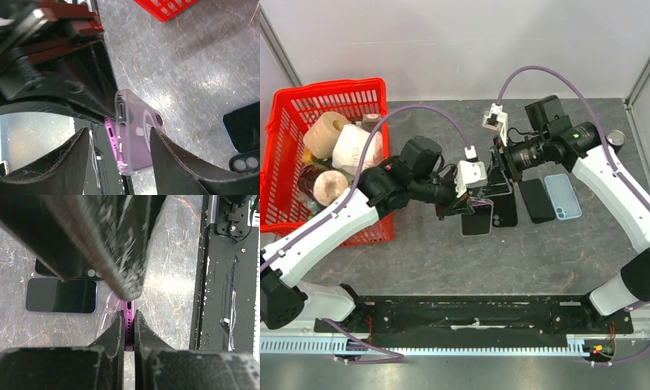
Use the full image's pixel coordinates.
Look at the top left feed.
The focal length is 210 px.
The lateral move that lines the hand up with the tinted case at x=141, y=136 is 0.8 inches right.
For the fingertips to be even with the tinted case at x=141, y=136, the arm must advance 0.8 inches.
